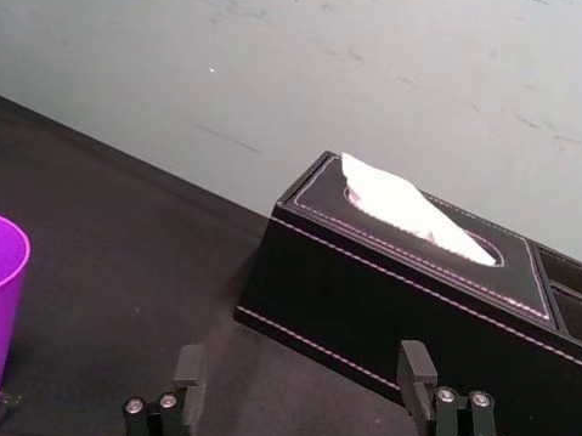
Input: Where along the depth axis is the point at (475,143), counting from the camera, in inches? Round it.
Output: Around 25 in.
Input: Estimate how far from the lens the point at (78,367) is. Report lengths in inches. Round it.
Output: It's roughly 10 in from the lens.
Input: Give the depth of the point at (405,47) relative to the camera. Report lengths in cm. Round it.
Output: Looks like 60 cm.
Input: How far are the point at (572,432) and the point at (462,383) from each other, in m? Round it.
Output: That's roughly 0.06 m.
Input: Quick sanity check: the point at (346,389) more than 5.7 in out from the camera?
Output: Yes
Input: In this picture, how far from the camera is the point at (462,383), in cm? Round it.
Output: Around 29 cm.
